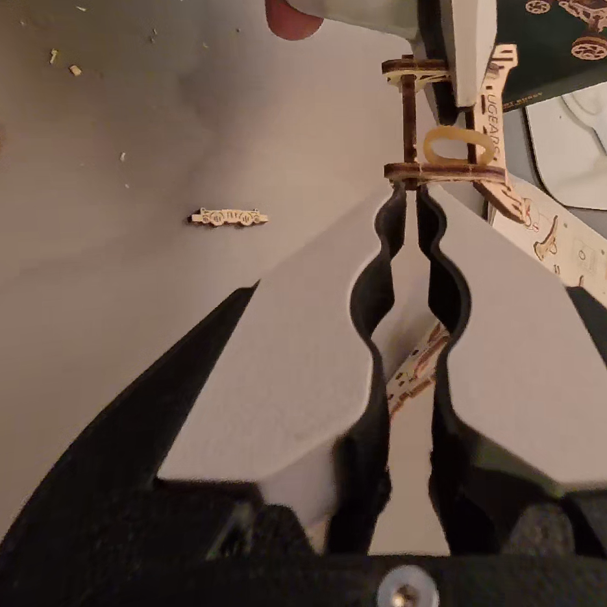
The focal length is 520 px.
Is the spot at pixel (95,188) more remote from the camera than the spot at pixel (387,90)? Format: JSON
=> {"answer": false}
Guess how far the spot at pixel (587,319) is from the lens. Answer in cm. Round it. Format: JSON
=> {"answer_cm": 8}
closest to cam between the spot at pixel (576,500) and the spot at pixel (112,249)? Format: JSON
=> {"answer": "spot at pixel (576,500)"}
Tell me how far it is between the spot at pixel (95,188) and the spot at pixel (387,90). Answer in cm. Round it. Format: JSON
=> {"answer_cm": 16}
